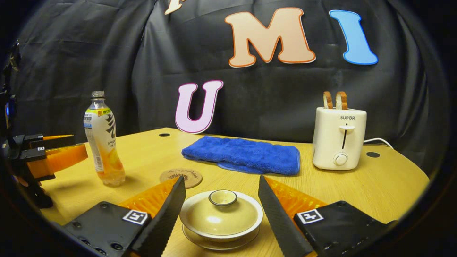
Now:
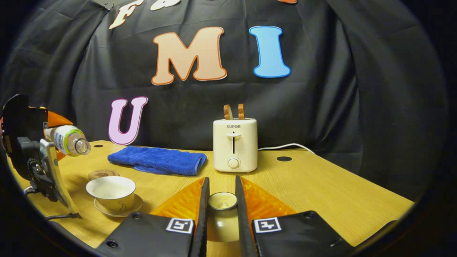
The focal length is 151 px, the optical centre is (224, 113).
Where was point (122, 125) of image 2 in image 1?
[192, 112]
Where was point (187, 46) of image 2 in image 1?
[266, 26]
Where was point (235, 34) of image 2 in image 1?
[315, 16]
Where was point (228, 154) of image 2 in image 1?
[336, 149]
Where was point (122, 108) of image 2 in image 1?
[192, 94]
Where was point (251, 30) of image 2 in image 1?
[331, 13]
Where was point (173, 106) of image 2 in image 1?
[255, 92]
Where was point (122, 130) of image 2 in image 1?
[192, 117]
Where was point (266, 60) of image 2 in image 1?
[353, 46]
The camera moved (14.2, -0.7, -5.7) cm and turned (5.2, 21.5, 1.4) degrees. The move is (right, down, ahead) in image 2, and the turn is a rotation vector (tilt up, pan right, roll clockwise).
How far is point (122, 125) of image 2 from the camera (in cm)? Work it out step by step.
In image 1: (192, 112)
Lens distortion: too large to triangulate
Depth ≈ 74.3 cm
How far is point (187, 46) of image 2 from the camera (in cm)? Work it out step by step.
In image 1: (266, 26)
Lens distortion: too large to triangulate
Depth ≈ 67.6 cm
